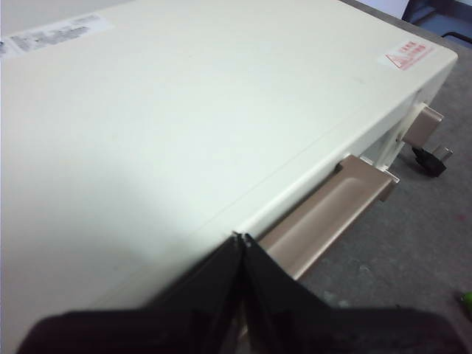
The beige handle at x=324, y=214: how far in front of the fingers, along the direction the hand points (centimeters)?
Around 4.1 cm
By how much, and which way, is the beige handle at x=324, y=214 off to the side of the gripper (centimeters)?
Right 3.9 cm
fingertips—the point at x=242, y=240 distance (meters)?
Around 0.007 m
